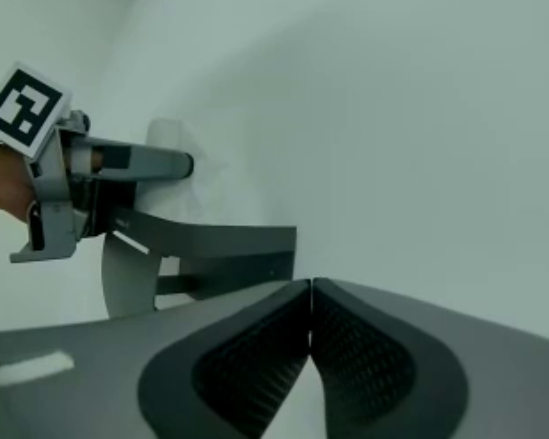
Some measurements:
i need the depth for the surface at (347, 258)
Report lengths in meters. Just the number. 0.226
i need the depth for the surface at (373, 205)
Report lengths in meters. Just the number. 0.210
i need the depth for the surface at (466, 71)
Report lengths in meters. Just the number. 0.152
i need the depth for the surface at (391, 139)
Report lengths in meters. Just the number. 0.198
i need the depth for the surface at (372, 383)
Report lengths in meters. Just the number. 0.077
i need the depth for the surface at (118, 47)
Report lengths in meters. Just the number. 0.987
